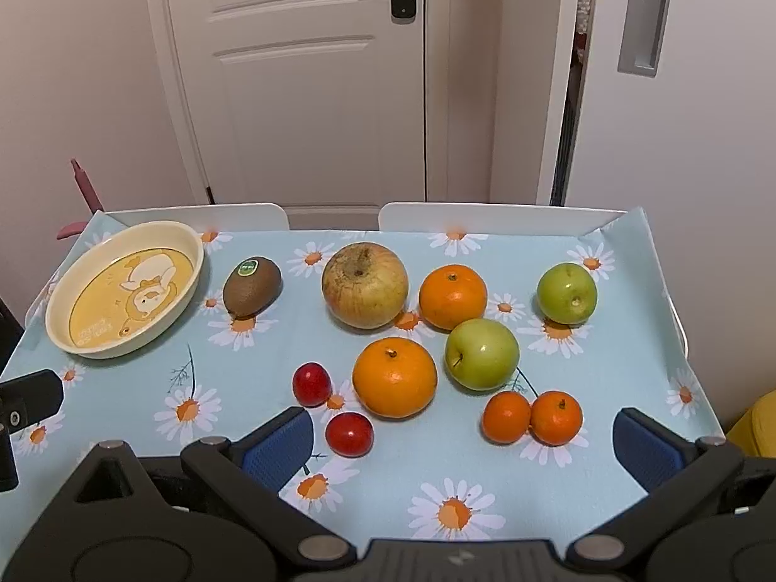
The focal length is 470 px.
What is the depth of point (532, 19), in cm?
55.6
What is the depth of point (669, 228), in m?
0.583
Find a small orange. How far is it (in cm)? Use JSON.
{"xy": [556, 414], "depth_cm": 31.5}
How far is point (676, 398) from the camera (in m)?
0.354
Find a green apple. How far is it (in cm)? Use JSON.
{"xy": [483, 349], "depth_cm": 33.6}
